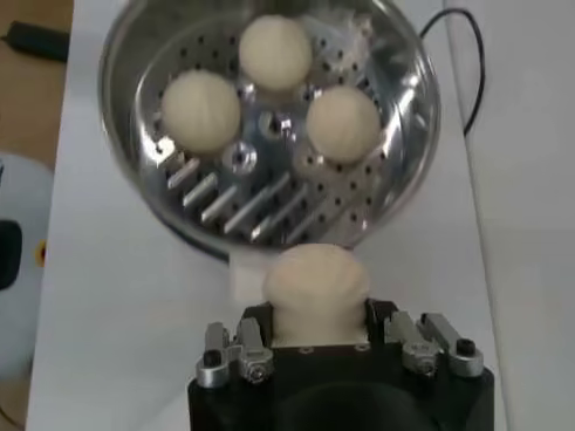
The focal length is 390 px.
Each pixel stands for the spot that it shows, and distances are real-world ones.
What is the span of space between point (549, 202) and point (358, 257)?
1.091 feet

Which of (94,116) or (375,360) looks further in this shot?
(94,116)

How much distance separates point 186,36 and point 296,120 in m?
0.140

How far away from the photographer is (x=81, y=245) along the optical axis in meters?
0.495

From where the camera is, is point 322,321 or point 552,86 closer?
point 322,321

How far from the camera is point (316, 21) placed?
1.365 ft

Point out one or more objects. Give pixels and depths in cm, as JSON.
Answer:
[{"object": "steamer", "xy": [121, 129], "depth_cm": 33.6}]

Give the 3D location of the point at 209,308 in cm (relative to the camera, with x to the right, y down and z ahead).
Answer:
(-10.0, 11.9, 49.5)

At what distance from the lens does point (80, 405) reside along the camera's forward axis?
44.8 cm

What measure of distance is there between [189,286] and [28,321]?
2.121ft

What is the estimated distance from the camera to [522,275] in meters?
0.562

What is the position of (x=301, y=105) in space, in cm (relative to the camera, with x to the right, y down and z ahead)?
(1.5, -11.5, 40.8)

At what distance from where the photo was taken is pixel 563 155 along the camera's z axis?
0.615 metres

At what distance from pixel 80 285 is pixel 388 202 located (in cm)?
38.5

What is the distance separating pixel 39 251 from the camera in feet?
3.116

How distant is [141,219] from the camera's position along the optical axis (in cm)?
51.3

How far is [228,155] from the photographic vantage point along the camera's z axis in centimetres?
38.7
